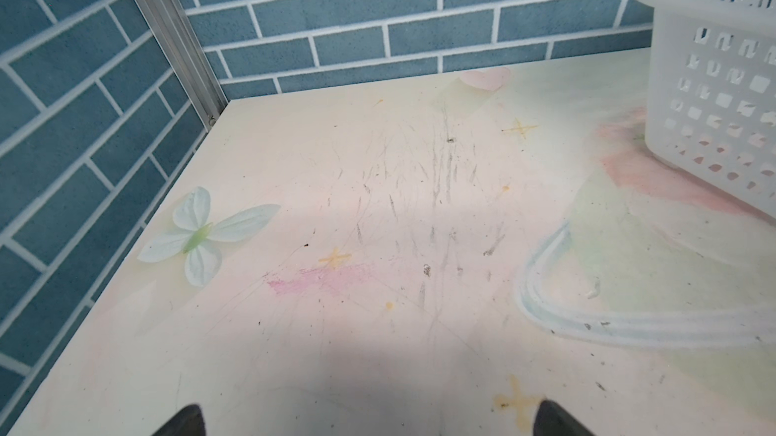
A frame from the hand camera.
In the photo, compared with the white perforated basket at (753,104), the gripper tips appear lower.
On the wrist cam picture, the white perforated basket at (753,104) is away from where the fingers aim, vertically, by 0.059m up.
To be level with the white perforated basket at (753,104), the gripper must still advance 0.119m.
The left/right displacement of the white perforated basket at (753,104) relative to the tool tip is 0.202m right.
